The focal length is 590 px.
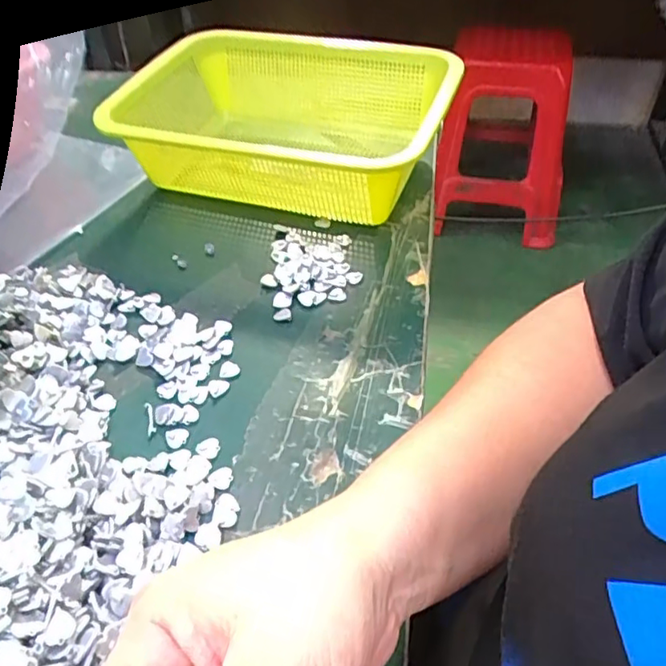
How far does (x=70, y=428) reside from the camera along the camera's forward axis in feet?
1.05

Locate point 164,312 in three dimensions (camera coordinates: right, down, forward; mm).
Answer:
(-114, -14, 398)

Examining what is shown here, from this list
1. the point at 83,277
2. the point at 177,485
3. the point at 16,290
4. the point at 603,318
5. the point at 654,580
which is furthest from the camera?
the point at 83,277

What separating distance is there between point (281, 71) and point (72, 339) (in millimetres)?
331

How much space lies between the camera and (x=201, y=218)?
1.570ft

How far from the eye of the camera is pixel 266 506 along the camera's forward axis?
29.8cm

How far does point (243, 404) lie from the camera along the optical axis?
0.34m

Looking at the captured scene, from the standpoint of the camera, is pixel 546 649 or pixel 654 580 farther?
pixel 546 649

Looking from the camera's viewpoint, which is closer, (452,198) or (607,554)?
(607,554)

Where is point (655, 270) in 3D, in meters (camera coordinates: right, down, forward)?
(0.138, -0.027, 0.253)

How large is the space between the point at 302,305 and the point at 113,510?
0.18m

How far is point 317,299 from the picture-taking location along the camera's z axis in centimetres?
40.4

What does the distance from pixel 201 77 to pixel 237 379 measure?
1.062 ft

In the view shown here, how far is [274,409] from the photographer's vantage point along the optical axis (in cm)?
34.0

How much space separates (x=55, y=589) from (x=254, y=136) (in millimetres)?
443

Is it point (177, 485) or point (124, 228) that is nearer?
point (177, 485)

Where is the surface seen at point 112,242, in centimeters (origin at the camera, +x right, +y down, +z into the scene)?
(-16.8, -6.9, 45.1)

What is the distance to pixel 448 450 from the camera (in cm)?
23.7

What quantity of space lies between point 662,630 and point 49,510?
238 mm

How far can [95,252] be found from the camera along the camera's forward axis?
444mm

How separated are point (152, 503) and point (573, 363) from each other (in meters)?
0.21

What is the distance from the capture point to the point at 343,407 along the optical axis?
1.114ft

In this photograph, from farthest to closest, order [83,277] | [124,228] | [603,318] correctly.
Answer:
[124,228] → [83,277] → [603,318]
